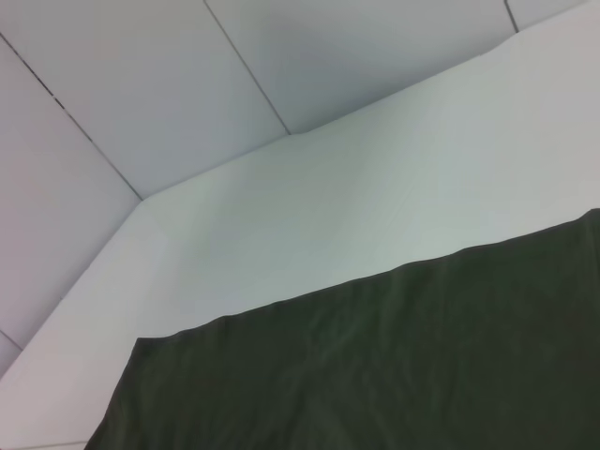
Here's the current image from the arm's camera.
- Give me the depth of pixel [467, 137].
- About 681 millimetres.
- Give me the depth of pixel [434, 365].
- About 427 millimetres.
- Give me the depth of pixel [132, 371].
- About 658 millimetres.
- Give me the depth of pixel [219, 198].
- About 977 millimetres.
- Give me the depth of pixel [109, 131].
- About 1105 millimetres.
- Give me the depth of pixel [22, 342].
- About 958 millimetres.
